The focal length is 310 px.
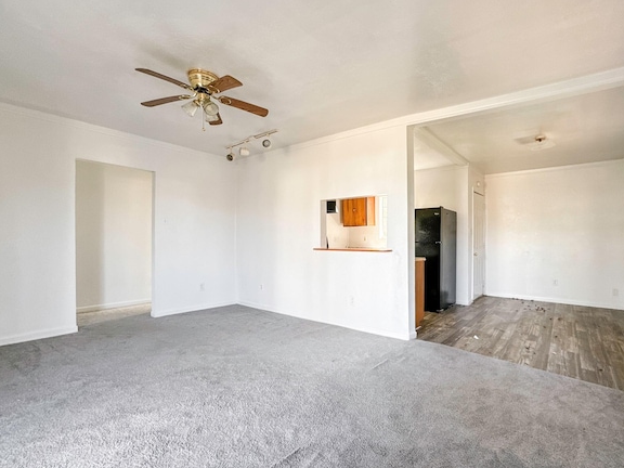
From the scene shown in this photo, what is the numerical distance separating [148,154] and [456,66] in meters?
4.17

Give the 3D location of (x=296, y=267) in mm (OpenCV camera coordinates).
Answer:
(-258, 525, 4913)

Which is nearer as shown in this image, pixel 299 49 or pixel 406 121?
pixel 299 49

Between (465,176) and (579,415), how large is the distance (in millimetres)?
4490

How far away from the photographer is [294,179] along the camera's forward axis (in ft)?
16.3

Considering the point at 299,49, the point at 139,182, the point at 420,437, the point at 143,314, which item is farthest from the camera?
the point at 139,182

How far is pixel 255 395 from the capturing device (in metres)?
2.31

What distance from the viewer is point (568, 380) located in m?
2.68

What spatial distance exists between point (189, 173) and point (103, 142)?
1289 millimetres

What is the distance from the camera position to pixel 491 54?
250cm

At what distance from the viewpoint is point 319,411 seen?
6.95ft

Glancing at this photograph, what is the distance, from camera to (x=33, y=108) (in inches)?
139

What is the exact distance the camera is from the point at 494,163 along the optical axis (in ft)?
19.3

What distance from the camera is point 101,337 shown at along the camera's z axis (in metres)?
3.69

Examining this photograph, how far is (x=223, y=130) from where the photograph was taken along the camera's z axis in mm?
4259

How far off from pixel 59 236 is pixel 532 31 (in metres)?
5.12

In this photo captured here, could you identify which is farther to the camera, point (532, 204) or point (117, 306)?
point (532, 204)

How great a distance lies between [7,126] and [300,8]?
3681 mm

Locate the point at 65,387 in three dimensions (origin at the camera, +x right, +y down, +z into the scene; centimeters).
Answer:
(-197, 123, 240)

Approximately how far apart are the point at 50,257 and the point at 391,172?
14.2ft

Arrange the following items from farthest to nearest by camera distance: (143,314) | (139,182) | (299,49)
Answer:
(139,182) > (143,314) > (299,49)

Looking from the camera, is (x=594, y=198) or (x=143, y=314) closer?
(x=143, y=314)

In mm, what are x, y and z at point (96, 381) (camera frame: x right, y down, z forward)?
(-1789, 1229, 2506)
